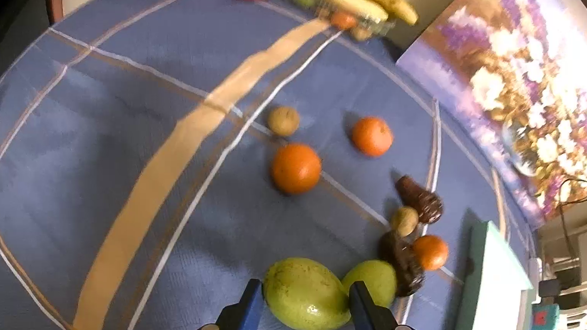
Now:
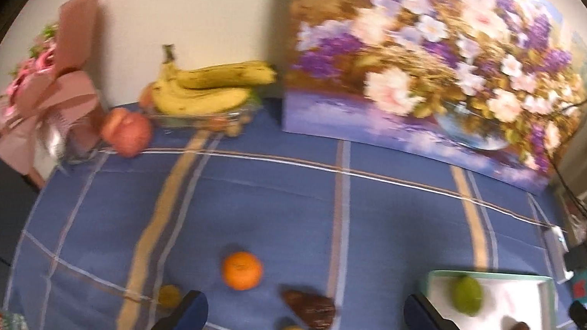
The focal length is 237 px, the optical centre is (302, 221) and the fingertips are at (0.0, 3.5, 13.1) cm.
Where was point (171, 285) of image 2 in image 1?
[293, 110]
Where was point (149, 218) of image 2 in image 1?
[268, 47]
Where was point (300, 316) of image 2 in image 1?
[408, 203]
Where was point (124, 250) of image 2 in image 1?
[236, 55]
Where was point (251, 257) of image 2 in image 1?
[388, 129]
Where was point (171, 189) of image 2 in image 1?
[294, 40]
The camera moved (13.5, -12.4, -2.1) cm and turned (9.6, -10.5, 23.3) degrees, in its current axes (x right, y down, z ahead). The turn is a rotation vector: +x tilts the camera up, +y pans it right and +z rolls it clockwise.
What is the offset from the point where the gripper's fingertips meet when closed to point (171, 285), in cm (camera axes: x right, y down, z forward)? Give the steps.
In image 1: (293, 110)
Lens distortion: too large to triangulate
Depth by eye ≈ 22.7 cm
Right of the camera ≈ -14.6 cm
Down from the camera ≈ 7.0 cm
From the fingertips = (right, down, depth) - fingertips = (-14.6, 7.0, 22.7) - (0.0, 3.5, 13.1) = (-14.6, 3.5, 9.6) cm
If I closed now, would that point be between the fingertips? no
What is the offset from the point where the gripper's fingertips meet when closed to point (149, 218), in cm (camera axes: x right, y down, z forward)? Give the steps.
In image 1: (268, 47)
Lens distortion: too large to triangulate
Depth by eye ≈ 26.4 cm
Right of the camera ≈ -20.1 cm
Down from the camera ≈ -0.4 cm
From the fingertips = (right, down, depth) - fingertips = (-20.1, -0.4, 26.4) - (0.0, 3.5, 13.1) = (-20.1, -3.9, 13.3) cm
If I closed now, would that point be between the fingertips? no
